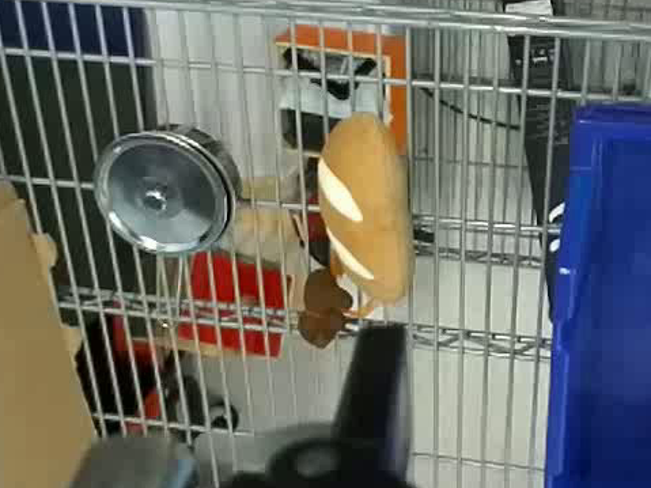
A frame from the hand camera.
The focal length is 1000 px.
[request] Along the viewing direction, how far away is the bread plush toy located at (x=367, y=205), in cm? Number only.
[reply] 65.8
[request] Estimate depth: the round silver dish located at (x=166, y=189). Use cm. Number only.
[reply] 74.2
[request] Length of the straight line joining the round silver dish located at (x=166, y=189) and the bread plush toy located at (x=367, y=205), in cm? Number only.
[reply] 16.2
